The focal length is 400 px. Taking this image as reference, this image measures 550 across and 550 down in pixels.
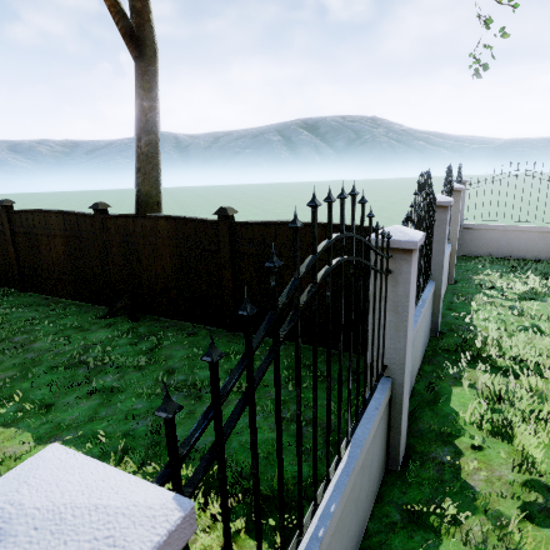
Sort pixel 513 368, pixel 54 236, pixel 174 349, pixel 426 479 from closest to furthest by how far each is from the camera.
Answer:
pixel 426 479 → pixel 513 368 → pixel 174 349 → pixel 54 236

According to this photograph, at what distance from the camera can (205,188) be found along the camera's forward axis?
54602 millimetres

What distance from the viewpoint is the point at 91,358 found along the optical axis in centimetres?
643

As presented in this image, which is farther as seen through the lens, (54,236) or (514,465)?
(54,236)

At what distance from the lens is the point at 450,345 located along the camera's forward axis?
6.49 meters

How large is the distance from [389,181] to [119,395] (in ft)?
193

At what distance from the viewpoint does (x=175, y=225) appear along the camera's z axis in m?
7.36

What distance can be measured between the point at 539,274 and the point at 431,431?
769 centimetres

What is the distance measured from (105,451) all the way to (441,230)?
557cm

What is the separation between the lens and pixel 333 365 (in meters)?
6.00

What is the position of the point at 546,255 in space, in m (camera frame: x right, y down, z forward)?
(7.93, -0.57, 11.37)

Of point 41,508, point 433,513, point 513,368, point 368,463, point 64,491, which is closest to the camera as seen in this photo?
point 41,508

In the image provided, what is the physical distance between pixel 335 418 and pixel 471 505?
1.67 meters

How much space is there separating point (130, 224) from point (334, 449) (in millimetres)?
5739

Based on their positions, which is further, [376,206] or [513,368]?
[376,206]

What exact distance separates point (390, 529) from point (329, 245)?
107 inches

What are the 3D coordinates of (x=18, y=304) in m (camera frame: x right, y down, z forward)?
(-5.74, 0.65, 9.19)

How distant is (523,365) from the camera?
575 cm

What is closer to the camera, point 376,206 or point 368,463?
point 368,463

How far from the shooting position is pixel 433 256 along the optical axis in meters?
6.51

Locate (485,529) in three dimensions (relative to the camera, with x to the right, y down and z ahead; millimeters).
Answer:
(1741, 2094, 3251)

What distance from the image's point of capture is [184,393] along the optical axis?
17.9 ft

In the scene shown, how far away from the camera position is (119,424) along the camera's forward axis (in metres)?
4.85
